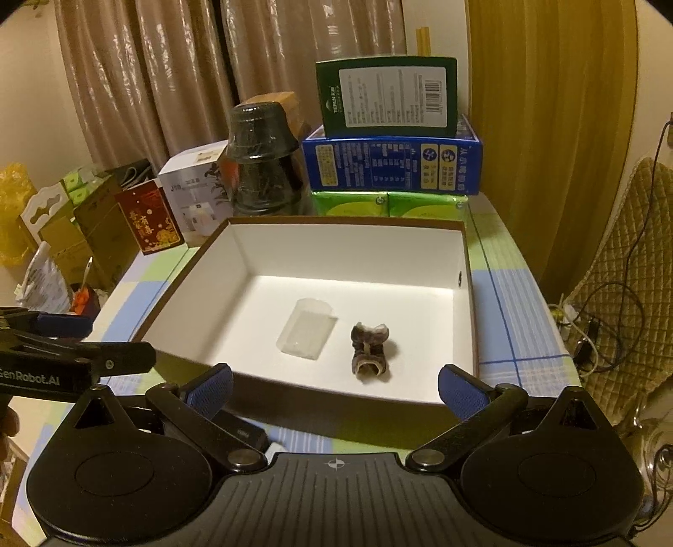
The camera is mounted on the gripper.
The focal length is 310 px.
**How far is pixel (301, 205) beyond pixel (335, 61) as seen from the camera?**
Relative to pixel (335, 61), pixel (301, 205) is further back by 0.195 meters.

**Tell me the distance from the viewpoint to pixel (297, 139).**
The distance between the lens and pixel (297, 139) is 0.478 meters.

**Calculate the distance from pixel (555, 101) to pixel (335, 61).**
Pixel (555, 101) and pixel (335, 61) are 0.515 meters apart.

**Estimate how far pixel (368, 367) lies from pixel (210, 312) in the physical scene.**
Measured in 3D, the distance from pixel (210, 312) to pixel (368, 367) is 0.236 meters.

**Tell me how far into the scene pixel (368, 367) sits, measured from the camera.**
The picture puts pixel (368, 367) at a depth of 0.368 meters.

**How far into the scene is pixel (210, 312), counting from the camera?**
The depth of pixel (210, 312) is 0.432 meters.

